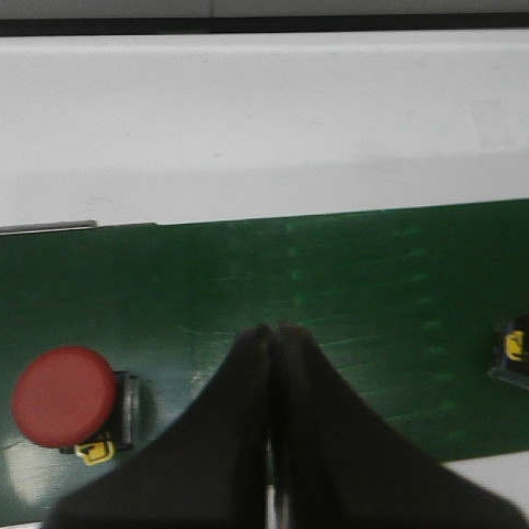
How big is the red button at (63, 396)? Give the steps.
Real span ≈ 3.8 cm
Edges: (31, 363), (97, 430)
Apparent span = √((97 - 31)² + (430 - 363)²) = 94 px
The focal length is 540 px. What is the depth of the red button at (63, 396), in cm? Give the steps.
Depth = focal length × real span / apparent span = 540 × 3.8 / 94 = 21.8 cm
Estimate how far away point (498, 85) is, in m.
0.467
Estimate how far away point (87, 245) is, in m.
0.308
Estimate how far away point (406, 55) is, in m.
0.472
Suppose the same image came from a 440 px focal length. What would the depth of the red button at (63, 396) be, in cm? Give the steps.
Depth = focal length × real span / apparent span = 440 × 3.8 / 94 = 17.8 cm
